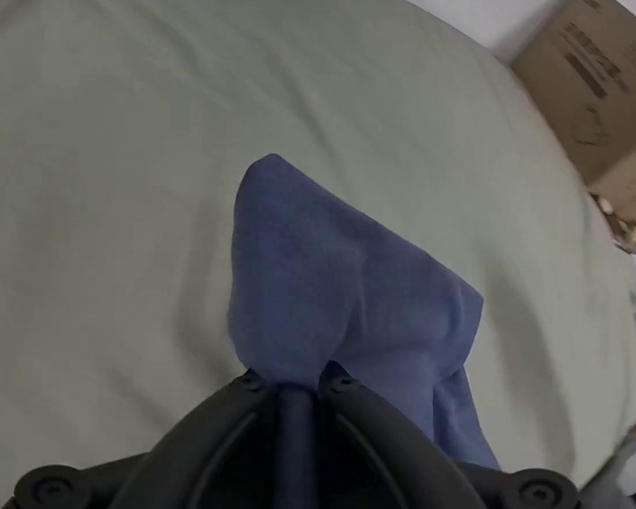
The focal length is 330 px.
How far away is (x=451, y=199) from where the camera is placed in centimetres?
35.0

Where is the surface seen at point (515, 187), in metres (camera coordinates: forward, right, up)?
(0.449, 0.312, 0.098)

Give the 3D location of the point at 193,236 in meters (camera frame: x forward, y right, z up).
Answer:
(0.208, -0.083, 0.011)

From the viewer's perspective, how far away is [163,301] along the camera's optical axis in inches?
7.23

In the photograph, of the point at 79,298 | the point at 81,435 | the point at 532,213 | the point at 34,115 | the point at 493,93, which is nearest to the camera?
the point at 81,435

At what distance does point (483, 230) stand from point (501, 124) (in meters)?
0.350

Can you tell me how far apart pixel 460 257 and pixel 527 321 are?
12.2 centimetres

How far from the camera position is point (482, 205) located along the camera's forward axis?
0.376 metres

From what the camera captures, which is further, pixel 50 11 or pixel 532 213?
pixel 532 213

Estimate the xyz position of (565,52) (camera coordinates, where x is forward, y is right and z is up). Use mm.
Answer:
(742, 845, 642)

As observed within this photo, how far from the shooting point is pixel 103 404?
0.474ft

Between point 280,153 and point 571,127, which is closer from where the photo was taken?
point 280,153

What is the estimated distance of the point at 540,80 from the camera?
0.854m

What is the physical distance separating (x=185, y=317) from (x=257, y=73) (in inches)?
10.24

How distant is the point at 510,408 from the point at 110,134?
426 mm

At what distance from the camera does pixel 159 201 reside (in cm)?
20.7

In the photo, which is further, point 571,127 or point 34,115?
point 571,127

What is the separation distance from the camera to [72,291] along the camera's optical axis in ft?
0.524

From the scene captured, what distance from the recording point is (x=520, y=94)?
79.4 centimetres

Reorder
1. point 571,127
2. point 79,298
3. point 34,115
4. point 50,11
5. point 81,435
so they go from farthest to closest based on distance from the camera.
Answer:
point 571,127, point 50,11, point 34,115, point 79,298, point 81,435

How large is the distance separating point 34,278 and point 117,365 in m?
0.076

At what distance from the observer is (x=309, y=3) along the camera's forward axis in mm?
451

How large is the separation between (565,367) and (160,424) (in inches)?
17.26
